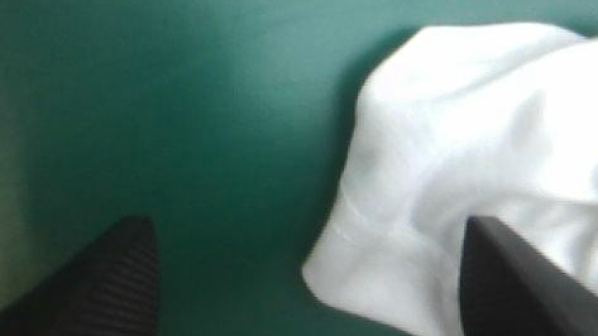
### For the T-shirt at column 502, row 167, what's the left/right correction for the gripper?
Right by 42 millimetres.

